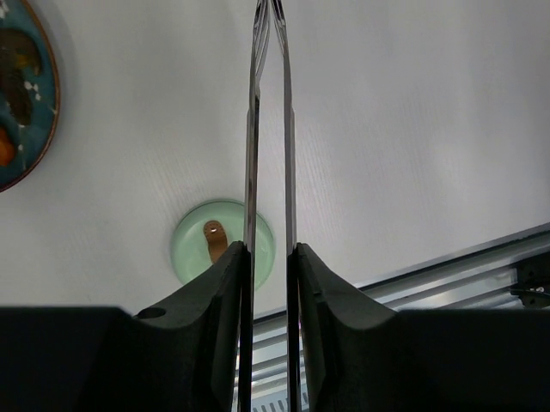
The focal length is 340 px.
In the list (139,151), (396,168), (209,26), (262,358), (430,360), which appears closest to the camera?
(430,360)

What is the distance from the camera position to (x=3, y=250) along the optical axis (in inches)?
13.23

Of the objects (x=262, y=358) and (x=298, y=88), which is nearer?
(x=298, y=88)

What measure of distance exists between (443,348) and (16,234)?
40.9cm

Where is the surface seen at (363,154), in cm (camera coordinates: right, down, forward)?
(9.0, -5.7, 34.8)

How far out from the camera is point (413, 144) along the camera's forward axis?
13.81 inches

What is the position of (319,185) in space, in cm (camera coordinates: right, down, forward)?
(4.5, -2.5, 35.2)

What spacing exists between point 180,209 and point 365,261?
0.693 ft

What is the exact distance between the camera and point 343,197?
35.8 cm

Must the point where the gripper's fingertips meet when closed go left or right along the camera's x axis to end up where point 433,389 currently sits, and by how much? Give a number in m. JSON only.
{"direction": "right", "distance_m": 0.017}

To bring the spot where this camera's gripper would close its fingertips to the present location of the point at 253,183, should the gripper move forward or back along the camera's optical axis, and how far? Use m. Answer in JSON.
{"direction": "forward", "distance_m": 0.192}

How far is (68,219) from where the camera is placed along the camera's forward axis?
1.098ft

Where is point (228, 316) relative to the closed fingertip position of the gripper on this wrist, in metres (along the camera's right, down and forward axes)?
(-0.012, 0.012, -0.050)

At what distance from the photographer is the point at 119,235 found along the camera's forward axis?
344 mm

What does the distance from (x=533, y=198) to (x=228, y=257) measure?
0.41 m

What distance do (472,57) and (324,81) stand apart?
6.03 inches

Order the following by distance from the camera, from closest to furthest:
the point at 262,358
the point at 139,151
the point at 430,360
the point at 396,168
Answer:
1. the point at 430,360
2. the point at 139,151
3. the point at 396,168
4. the point at 262,358

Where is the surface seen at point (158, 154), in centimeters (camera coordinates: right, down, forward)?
(-11.5, -5.4, 32.7)

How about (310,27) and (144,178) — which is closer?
(310,27)

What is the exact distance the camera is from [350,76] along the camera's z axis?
1.071 ft

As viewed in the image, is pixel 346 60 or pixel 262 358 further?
pixel 262 358

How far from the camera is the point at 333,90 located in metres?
0.33

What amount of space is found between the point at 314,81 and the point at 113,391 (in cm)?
32.6

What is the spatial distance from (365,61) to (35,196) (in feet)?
1.15

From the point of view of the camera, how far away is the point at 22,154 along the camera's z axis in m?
0.29

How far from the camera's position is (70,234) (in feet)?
1.11

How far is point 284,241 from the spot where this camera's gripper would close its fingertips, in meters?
0.22
